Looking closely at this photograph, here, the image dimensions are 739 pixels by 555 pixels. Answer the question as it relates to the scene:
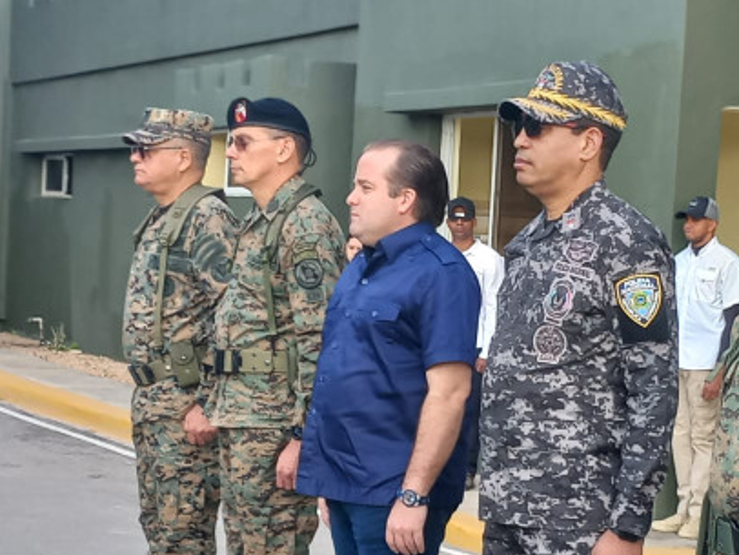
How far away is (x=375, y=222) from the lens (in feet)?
14.9

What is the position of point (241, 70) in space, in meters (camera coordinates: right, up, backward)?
(-1.11, 1.79, -14.70)

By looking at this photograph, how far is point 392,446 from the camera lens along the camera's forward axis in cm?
449

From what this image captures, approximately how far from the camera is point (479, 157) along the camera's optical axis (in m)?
12.2

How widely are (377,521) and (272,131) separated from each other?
4.49 ft

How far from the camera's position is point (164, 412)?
5.66 meters

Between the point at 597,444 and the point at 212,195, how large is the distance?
2345 millimetres

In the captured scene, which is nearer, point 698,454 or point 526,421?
point 526,421

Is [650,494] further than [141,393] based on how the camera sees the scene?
No

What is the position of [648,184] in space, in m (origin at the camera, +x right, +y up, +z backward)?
(1.61, 0.53, -9.67)

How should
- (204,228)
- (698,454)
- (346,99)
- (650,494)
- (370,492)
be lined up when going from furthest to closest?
(346,99) > (698,454) > (204,228) > (370,492) > (650,494)

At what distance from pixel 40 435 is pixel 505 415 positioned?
9696mm

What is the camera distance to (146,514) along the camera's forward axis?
19.0 ft

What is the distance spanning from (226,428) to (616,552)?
177 cm

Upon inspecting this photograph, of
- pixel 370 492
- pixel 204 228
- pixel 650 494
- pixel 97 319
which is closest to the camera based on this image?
pixel 650 494

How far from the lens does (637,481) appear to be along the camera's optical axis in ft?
12.3

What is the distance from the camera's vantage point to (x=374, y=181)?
4570 millimetres

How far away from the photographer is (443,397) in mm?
4349

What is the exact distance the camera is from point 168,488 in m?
5.66

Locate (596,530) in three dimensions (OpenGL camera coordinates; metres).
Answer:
(0.52, -0.58, -3.83)

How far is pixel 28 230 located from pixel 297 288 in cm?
1725

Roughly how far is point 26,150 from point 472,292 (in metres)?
18.1

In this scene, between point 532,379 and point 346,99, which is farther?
point 346,99
